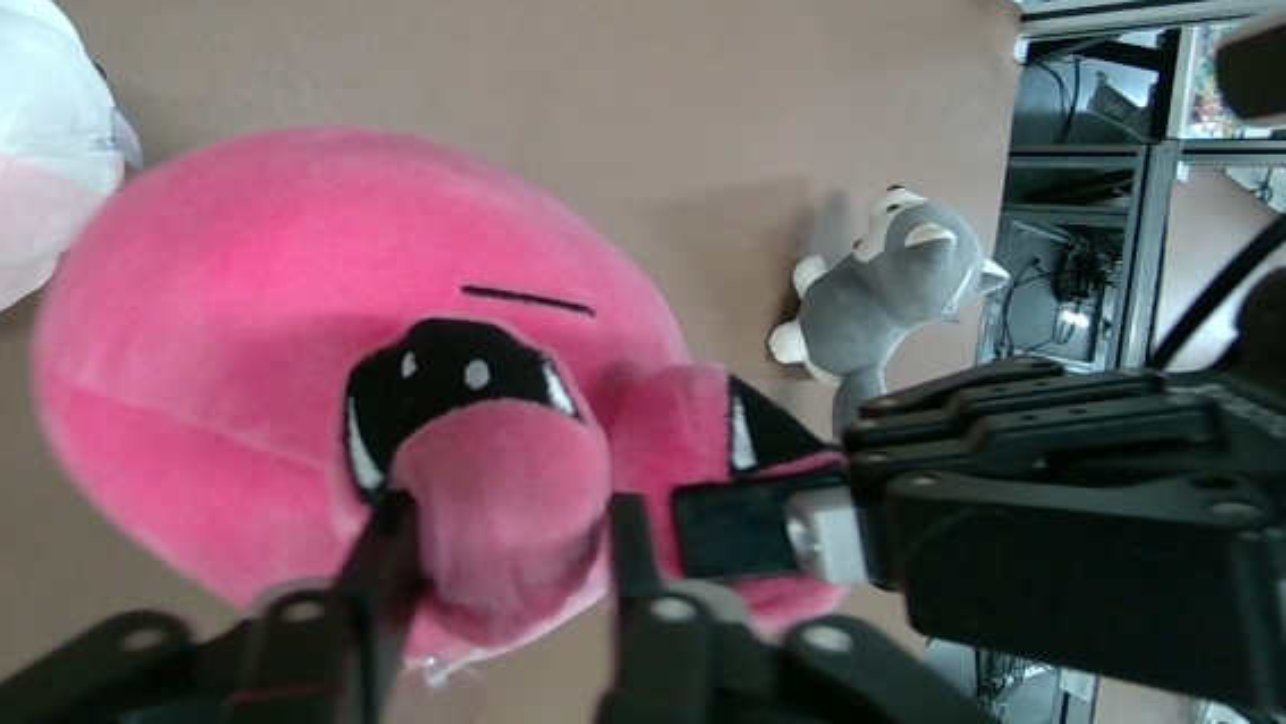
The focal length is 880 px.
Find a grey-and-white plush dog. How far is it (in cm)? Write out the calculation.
Location: (919, 262)
Opposite edges: (804, 364), (961, 217)
Size in the image = √((961 - 804)² + (364 - 217)²) = 215 px
Actual size ≈ 19.2 cm
Depth = focal length · actual size / size in the image = 880 · 19.2 / 215 = 78.6 cm
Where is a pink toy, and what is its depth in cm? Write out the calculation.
Location: (311, 318)
Opposite edges: (223, 596), (580, 218)
Size in the image = √((580 - 223)² + (596 - 218)²) = 520 px
Actual size ≈ 12.2 cm
Depth = focal length · actual size / size in the image = 880 · 12.2 / 520 = 20.6 cm
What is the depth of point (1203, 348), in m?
0.25
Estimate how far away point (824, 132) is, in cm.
87.4
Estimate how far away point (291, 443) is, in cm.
18.5
